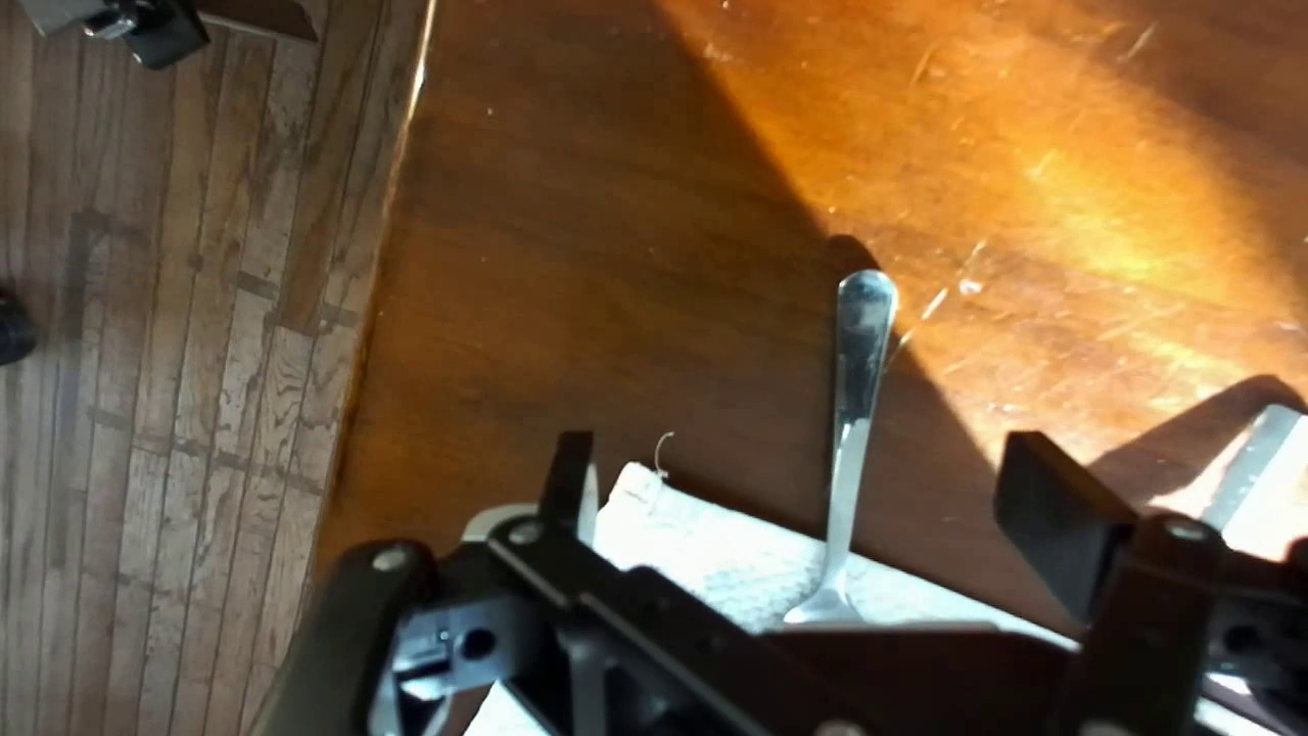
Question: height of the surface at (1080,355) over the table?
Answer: Its height is 0.0 cm.

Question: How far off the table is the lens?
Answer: The camera is at 17.9 cm.

